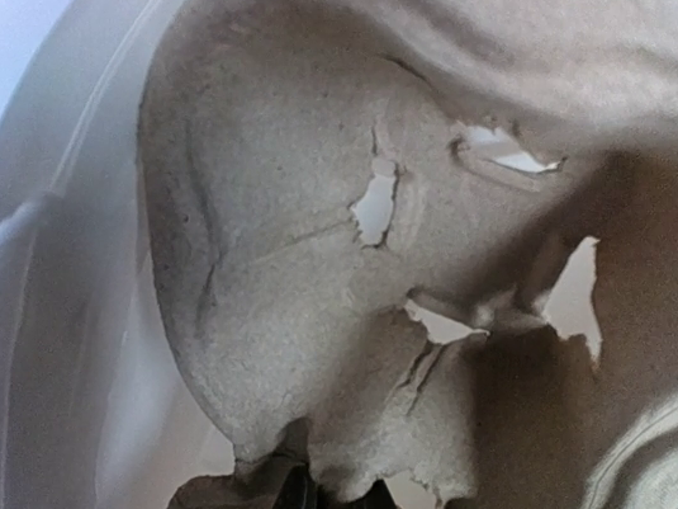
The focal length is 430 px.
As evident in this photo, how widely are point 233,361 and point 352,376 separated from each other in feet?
0.084

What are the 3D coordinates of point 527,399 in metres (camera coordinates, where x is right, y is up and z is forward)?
(0.039, -0.029, 0.079)

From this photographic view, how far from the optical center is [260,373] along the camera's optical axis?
8.8 cm

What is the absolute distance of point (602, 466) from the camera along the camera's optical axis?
0.060 metres

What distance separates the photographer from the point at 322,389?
0.091 metres

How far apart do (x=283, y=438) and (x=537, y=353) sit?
0.058 meters

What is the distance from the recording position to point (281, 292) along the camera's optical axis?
0.088m

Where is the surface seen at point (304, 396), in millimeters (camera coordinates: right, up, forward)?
(-7, -31, 90)

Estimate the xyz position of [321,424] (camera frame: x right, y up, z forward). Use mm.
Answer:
(-4, -35, 85)

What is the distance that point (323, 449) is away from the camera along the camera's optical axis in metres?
0.079

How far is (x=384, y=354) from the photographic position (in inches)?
3.67

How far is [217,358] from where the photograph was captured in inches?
3.36

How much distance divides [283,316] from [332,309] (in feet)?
0.037

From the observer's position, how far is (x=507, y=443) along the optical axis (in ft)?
0.255

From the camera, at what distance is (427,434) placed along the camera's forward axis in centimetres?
8.3
